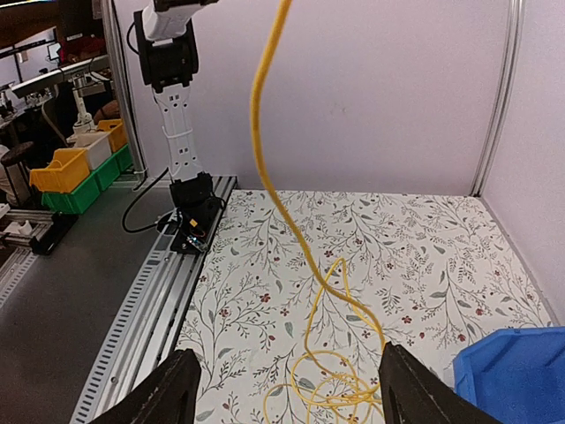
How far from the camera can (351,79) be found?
0.668m

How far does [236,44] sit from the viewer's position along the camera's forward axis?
0.641 metres

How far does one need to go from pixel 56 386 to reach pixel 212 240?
17.13 inches

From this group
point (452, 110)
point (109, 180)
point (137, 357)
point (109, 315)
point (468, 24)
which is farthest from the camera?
point (109, 180)

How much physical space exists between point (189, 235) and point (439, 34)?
74.3 cm

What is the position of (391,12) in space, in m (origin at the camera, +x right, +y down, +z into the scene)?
(0.247, -0.452, 0.558)

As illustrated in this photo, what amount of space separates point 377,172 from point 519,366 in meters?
0.606

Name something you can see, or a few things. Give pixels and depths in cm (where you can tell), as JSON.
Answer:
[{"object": "bin", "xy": [513, 372], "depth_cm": 33.8}, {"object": "cable", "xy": [253, 107]}, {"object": "table", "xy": [424, 246], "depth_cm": 60.2}]

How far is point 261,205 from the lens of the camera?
29.15 inches

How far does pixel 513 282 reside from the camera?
19.47 inches

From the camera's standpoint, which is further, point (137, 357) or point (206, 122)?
point (206, 122)

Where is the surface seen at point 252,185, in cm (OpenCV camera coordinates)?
(-9.0, -7.1, 87.8)

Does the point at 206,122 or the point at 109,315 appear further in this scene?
the point at 206,122

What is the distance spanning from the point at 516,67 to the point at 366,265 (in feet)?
2.087

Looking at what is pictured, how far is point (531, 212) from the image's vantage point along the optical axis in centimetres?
54.3

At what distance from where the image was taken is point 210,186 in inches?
24.02

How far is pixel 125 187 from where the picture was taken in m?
0.838

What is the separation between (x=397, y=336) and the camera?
17.12 inches
